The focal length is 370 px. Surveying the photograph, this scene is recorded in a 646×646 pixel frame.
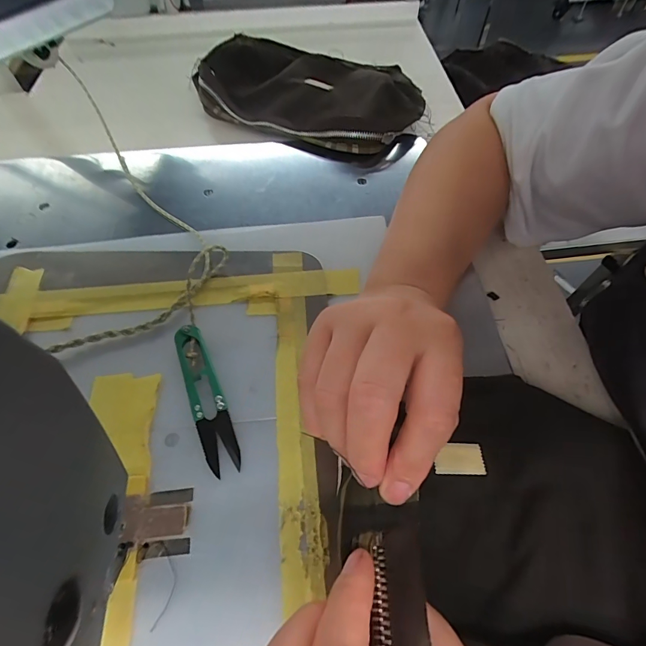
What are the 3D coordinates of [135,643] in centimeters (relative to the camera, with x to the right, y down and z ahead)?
(-9.6, 16.3, 19.0)

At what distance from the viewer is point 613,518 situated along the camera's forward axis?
0.210 metres

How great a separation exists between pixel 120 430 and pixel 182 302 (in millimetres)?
100

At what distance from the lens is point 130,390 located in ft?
0.849

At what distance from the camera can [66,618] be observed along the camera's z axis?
87 mm

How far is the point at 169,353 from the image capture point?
0.887 feet

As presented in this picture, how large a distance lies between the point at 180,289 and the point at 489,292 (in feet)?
0.829

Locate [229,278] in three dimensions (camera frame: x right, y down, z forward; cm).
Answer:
(-7.6, -3.6, 30.3)

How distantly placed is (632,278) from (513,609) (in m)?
0.202

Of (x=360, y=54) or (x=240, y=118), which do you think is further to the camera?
(x=360, y=54)

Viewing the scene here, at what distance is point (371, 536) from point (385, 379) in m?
0.067

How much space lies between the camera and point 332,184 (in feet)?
1.170

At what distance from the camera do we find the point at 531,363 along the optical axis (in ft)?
0.912

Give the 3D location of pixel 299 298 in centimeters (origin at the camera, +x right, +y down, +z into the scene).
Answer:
(-1.8, -2.0, 29.2)

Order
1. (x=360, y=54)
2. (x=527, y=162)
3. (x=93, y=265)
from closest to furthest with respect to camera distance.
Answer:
(x=527, y=162) < (x=93, y=265) < (x=360, y=54)

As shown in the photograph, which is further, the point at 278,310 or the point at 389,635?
the point at 278,310

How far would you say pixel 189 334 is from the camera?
268 mm

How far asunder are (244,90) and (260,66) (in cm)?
4.8

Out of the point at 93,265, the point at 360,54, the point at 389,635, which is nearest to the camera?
the point at 389,635

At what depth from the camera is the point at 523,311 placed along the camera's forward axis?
0.987 feet

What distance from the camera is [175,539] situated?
21.4 centimetres

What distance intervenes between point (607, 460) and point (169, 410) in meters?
0.276
